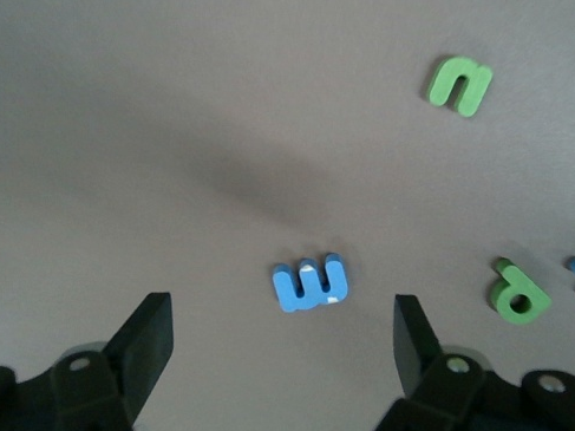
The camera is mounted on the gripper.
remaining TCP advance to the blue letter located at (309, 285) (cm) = 6.9
